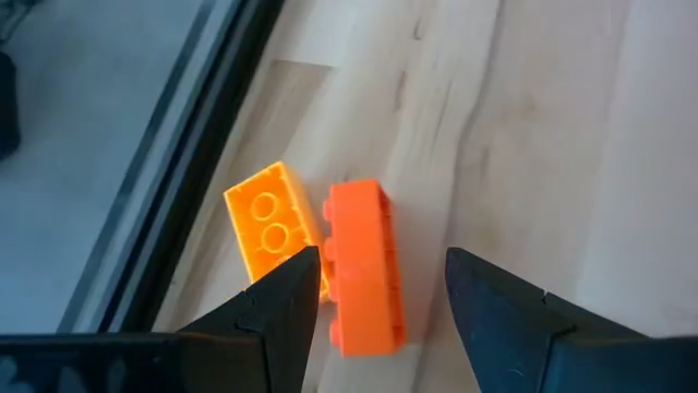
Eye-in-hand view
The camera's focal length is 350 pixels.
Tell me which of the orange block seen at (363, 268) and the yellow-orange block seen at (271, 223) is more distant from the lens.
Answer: The yellow-orange block
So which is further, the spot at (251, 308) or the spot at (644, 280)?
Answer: The spot at (644, 280)
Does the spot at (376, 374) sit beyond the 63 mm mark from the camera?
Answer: Yep
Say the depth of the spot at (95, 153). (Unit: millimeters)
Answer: Roughly 1493 mm
